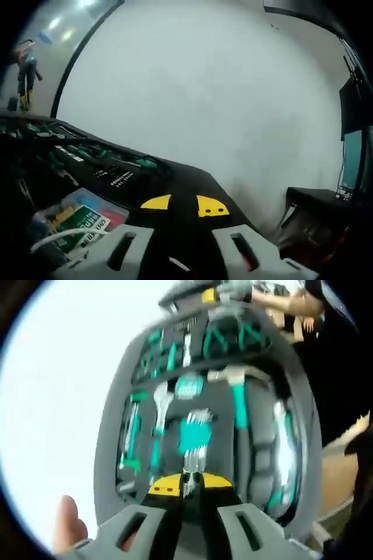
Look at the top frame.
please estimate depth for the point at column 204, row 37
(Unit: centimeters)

about 59.5 cm

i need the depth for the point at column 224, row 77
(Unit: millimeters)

about 607 mm

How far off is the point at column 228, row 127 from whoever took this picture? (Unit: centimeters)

about 61.6 cm

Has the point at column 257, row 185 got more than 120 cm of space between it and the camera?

nope

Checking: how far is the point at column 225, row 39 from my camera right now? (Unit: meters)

about 0.597 m

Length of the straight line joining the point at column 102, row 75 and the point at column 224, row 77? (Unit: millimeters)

about 768 mm

